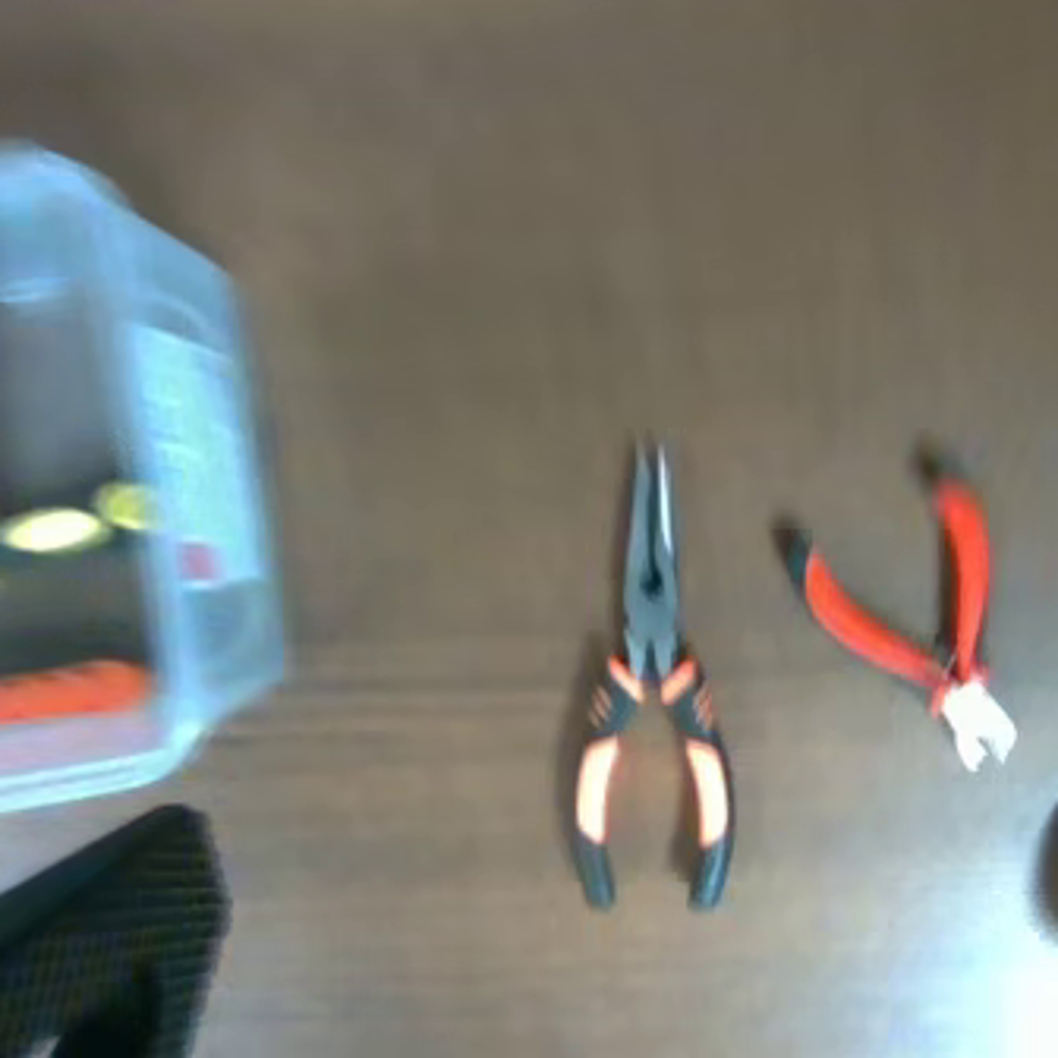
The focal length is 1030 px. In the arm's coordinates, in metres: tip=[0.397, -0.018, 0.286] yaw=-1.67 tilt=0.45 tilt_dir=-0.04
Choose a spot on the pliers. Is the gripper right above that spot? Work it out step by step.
Pliers: pixel (656, 665)
Where the gripper would land: (702, 600)
Offset right in the picture ~ -0.017 m
Offset up in the picture ~ -0.024 m
Picture right, in the arm's axes = (cos(yaw), sin(yaw)) = (cos(-1.67), sin(-1.67)) = (-0.099, -0.995)
Picture up, in the arm's axes = (-sin(yaw), cos(yaw)) = (0.995, -0.099)
Move = offset right * picture right + offset up * picture up = -0.017 * (-0.099, -0.995) + (-0.024) * (0.995, -0.099) = (-0.022, 0.019) m
Goal = tip + move = (0.397, -0.018) + (-0.022, 0.019) = (0.375, 0.001) m
Length of the move = sqrt((-0.022)**2 + 0.019**2) = 0.029 m
Lined up (within 0.02 m)? 0.029 >= 0.02, so no
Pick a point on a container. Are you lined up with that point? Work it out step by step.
Container: pixel (61, 316)
Where the gripper would land: (702, 600)
Offset right in the picture ~ -0.250 m
Offset up in the picture ~ 0.108 m
Picture right, in the arm's axes = (cos(yaw), sin(yaw)) = (cos(-1.67), sin(-1.67)) = (-0.099, -0.995)
Picture up, in the arm's axes = (-sin(yaw), cos(yaw)) = (0.995, -0.099)
Move = offset right * picture right + offset up * picture up = -0.250 * (-0.099, -0.995) + 0.108 * (0.995, -0.099) = (0.132, 0.238) m
Goal = tip + move = (0.397, -0.018) + (0.132, 0.238) = (0.529, 0.220) m
Length of the move = sqrt(0.132**2 + 0.238**2) = 0.272 m
Lined up (within 0.02 m)? 0.272 >= 0.02, so no
